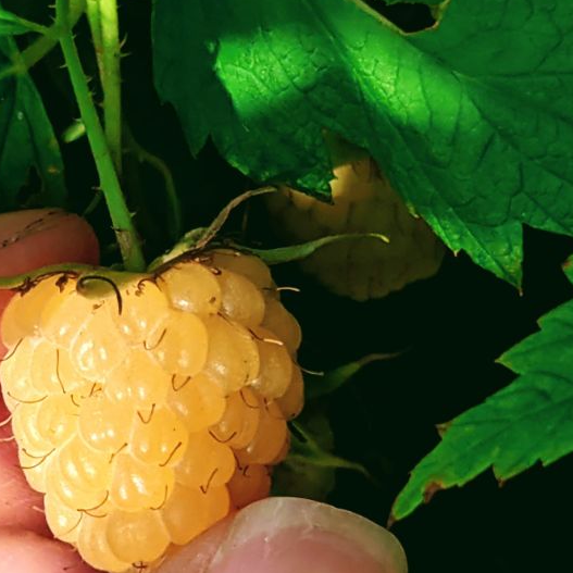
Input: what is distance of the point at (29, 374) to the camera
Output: 144 mm
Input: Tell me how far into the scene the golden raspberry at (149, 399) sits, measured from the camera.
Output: 140 mm
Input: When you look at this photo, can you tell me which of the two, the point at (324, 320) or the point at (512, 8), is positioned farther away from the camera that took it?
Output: The point at (324, 320)
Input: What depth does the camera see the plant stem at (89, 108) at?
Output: 146 mm
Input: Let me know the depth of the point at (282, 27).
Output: 146 mm
